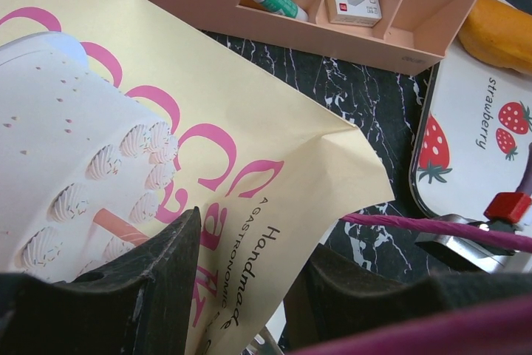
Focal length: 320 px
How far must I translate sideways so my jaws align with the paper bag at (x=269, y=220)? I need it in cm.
The TCP must translate sideways to align with the paper bag at (x=269, y=220), by 1.2 centimetres right.

